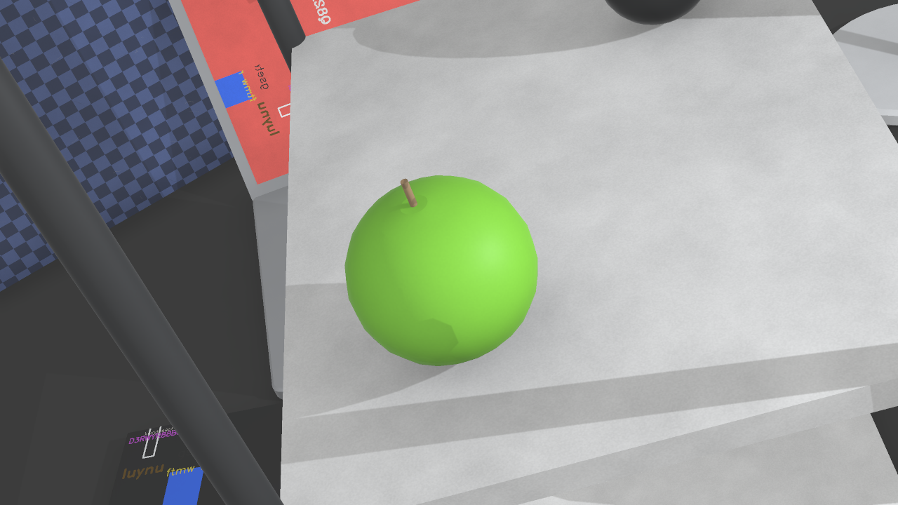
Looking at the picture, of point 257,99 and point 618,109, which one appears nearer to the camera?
point 618,109

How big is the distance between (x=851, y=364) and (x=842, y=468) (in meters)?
0.316

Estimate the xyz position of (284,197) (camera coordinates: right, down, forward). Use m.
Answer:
(-0.131, -0.044, 1.030)

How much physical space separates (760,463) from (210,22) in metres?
0.550

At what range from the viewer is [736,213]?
18.13 inches

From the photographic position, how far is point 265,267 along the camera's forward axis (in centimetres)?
97.1

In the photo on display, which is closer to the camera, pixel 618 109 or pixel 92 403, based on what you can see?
pixel 618 109

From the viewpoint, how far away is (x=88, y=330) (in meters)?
1.000

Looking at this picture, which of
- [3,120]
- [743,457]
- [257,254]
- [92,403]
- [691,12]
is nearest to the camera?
[3,120]

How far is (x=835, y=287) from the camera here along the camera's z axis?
1.381 feet

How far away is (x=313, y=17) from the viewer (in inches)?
39.62

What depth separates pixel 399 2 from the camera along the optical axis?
100.6cm

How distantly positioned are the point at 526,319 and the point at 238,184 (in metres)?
0.670

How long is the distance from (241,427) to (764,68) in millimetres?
468

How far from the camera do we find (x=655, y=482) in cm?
71.9

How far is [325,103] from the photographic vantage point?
598 millimetres

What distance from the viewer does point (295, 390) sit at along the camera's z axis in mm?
462

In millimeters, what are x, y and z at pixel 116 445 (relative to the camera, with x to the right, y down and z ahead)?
(-230, 134, 894)

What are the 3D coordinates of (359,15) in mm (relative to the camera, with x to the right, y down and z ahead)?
(-70, -185, 1007)

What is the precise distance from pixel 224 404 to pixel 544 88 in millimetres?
429

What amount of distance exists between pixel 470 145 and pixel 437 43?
0.088 m

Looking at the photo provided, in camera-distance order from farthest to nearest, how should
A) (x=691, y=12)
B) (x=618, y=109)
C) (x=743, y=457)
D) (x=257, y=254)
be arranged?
(x=257, y=254), (x=743, y=457), (x=691, y=12), (x=618, y=109)

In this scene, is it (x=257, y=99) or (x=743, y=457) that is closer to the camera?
(x=743, y=457)
